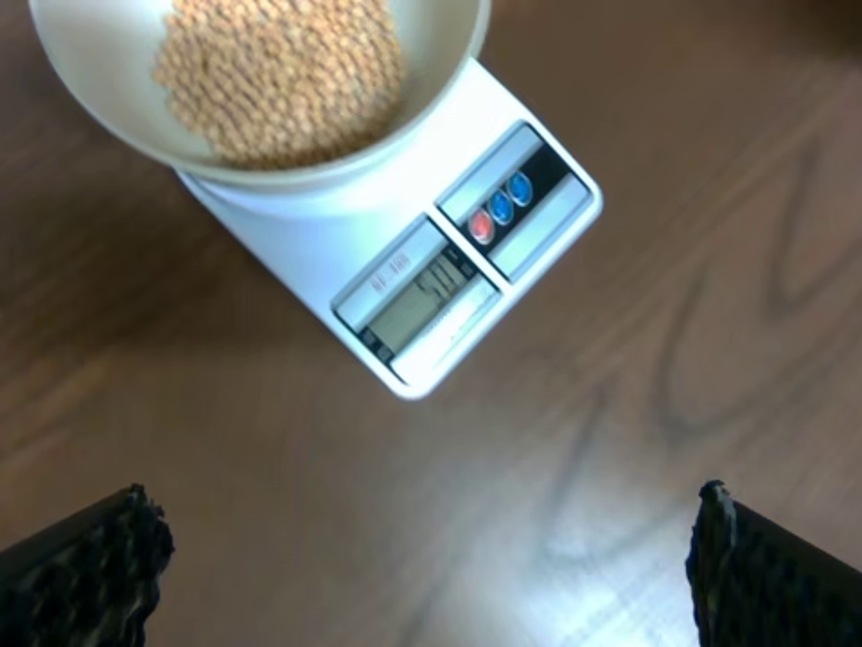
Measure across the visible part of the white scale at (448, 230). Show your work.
Actual span ≈ 14.9 cm
Opposite edges: (295, 293), (501, 87)
Span in pixels = √((501 − 295)² + (293 − 87)²) = 291 px
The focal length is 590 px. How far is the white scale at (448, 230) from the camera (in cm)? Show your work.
Distance = focal length × actual span / span in pixels = 590 × 14.9 / 291 = 30.2 cm
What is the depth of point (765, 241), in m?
0.329
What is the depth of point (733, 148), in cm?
33.6
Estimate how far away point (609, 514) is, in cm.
29.8
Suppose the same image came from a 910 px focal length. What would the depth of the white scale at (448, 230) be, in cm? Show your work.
Distance = focal length × actual span / span in pixels = 910 × 14.9 / 291 = 46.6 cm
